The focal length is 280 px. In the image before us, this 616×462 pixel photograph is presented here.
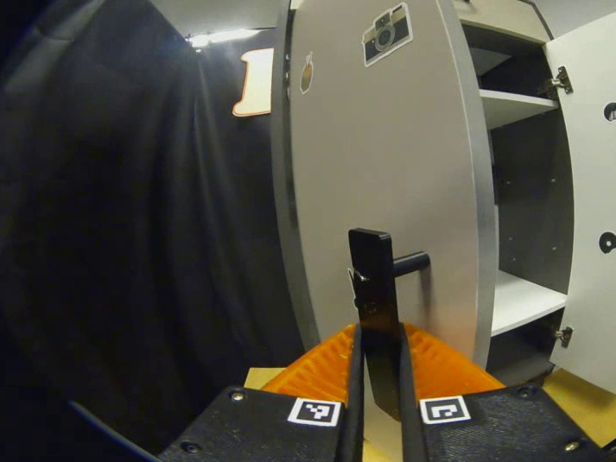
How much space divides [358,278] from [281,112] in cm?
24.9

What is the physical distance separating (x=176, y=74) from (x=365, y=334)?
0.956 m

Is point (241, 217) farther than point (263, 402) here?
Yes

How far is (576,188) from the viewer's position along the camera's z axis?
299 millimetres

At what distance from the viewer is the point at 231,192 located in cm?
81.2

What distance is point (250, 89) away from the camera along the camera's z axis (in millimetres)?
730

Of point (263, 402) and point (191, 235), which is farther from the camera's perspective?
point (191, 235)

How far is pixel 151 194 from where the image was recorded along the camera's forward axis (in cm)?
65.3

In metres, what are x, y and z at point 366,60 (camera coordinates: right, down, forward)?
(0.031, -0.125, 0.143)

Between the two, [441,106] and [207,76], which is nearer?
[441,106]

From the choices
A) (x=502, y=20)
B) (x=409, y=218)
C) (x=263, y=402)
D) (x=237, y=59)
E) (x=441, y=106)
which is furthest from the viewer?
(x=237, y=59)

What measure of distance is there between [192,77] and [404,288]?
3.231 ft

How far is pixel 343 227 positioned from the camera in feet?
0.686

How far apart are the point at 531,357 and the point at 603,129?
57.7 centimetres

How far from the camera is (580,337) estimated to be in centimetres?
29.7

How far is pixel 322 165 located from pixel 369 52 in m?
0.114

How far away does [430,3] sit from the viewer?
8.1 cm

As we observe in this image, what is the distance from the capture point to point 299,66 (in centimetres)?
25.8

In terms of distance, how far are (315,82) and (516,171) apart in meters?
0.523

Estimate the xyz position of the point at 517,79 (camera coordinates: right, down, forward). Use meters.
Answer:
(0.422, -0.366, 0.370)

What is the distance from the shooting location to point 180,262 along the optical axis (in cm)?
76.2

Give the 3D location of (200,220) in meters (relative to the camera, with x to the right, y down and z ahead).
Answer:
(-0.346, -0.029, 0.839)

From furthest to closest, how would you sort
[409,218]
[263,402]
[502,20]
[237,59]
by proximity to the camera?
[237,59]
[502,20]
[409,218]
[263,402]
